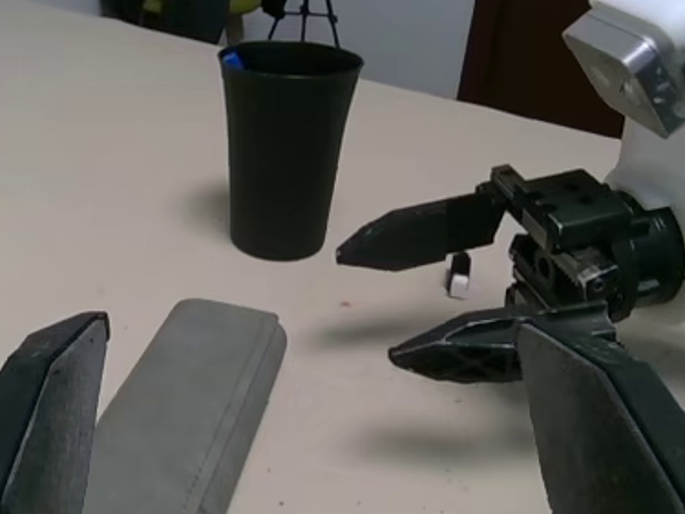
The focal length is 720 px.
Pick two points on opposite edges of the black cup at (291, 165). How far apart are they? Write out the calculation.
True span ~ 13.1 cm
Edge pixels: (291, 42), (291, 258)
Apparent span = 258 - 42 = 216 px
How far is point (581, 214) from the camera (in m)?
0.279
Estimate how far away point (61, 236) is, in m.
0.448
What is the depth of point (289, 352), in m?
0.354
